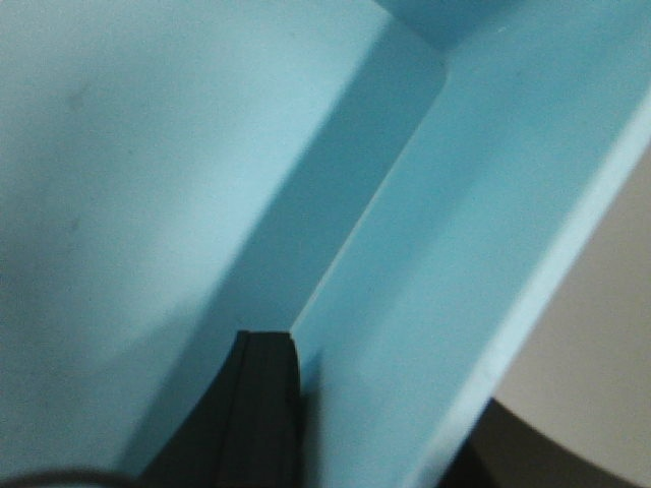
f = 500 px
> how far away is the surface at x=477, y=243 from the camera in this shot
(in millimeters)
86 millimeters.
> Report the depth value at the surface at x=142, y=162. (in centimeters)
15.5 centimeters.
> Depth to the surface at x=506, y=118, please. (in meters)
0.110 meters.
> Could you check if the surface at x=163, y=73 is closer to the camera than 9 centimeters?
No.
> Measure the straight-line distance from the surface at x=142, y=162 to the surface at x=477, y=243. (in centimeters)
10.9 centimeters.
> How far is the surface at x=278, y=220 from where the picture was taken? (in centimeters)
16.2 centimeters.
